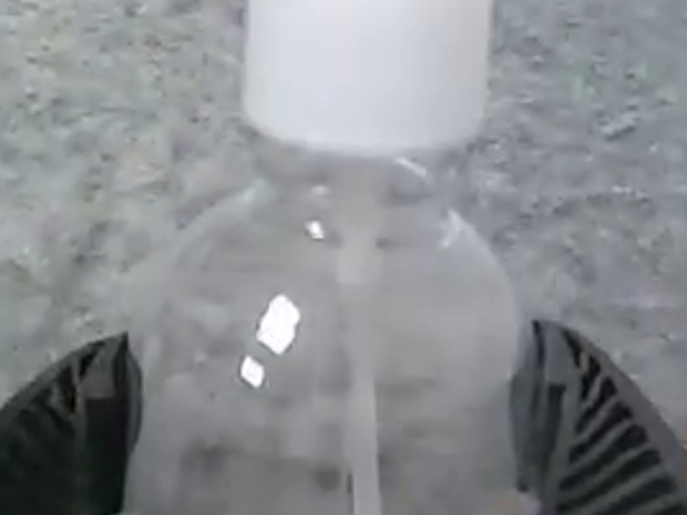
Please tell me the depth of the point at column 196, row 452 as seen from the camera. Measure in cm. ~11.6 cm
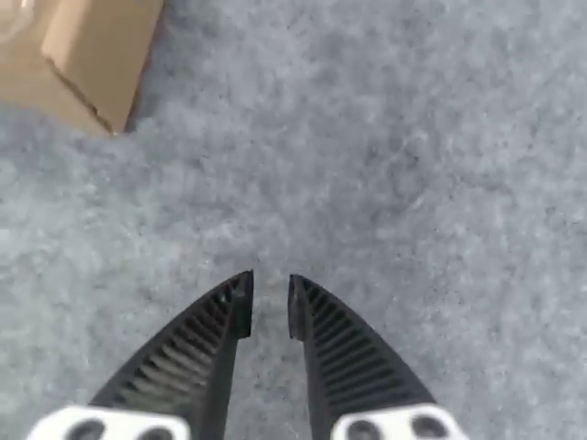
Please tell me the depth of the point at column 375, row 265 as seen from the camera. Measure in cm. ~14.6 cm
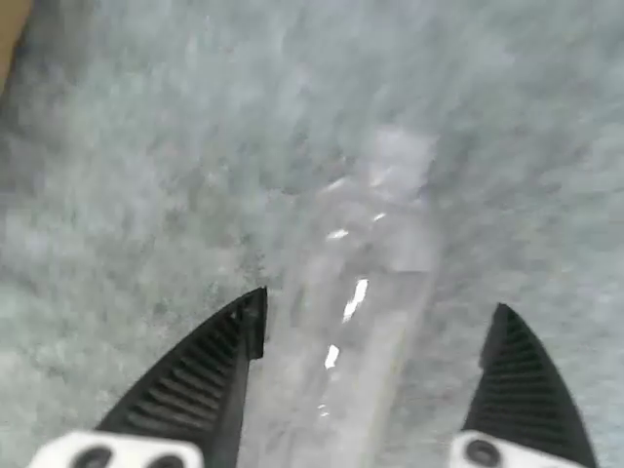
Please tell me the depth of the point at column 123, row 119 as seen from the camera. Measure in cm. ~13.3 cm
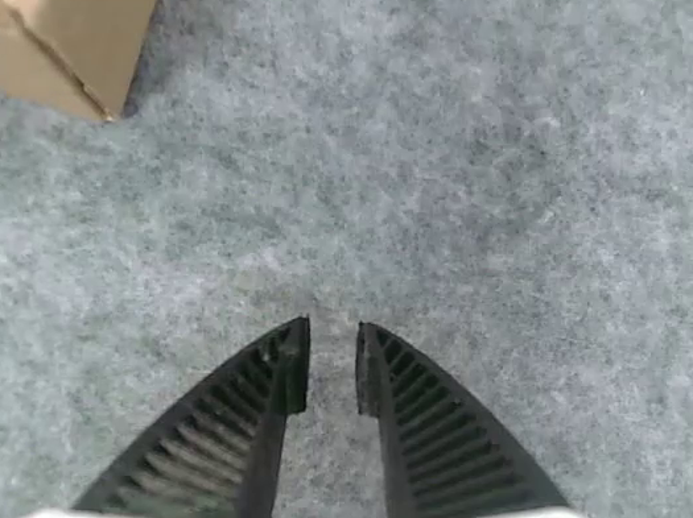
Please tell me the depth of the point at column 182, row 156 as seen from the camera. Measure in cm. ~13.9 cm
